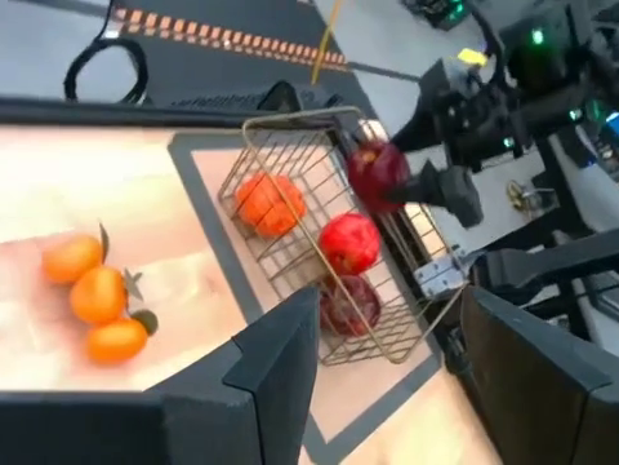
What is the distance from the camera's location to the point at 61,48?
5.041ft

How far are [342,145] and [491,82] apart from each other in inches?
14.34

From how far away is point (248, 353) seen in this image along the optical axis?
0.235ft

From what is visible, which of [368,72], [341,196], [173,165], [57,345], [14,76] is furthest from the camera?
[368,72]

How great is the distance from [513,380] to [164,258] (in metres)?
0.404

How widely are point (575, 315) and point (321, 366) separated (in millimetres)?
775

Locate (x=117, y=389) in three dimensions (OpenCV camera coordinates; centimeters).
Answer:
(-15.6, 12.9, 35.7)

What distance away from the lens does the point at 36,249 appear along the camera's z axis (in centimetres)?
37.1

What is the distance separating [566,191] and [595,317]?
1.115 ft

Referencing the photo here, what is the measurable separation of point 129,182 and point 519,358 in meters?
0.447

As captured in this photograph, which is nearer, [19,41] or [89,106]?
[89,106]

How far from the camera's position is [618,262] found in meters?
0.483

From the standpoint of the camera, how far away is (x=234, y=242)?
1.627 ft

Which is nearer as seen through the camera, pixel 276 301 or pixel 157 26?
pixel 276 301

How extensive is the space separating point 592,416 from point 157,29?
211.8 cm

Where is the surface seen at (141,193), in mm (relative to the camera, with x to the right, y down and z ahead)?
(-174, -41, 454)

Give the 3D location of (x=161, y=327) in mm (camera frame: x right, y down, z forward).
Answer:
(-136, 88, 401)

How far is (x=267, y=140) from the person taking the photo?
610mm

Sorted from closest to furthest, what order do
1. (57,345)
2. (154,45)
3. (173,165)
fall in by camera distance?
(57,345) < (173,165) < (154,45)

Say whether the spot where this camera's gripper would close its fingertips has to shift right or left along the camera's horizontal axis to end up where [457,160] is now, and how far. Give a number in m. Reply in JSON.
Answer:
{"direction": "right", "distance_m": 0.121}

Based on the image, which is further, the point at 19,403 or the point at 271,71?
the point at 271,71

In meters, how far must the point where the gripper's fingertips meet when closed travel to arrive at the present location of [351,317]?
0.359

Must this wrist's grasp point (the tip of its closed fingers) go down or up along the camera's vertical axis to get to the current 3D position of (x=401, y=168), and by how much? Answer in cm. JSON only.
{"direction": "up", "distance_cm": 8.8}

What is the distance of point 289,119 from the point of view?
0.645 m

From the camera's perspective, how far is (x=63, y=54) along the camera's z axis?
60.16 inches

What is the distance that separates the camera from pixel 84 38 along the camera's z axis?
161.5cm

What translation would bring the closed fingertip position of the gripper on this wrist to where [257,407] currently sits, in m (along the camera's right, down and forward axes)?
(-0.029, 0.005, -0.046)
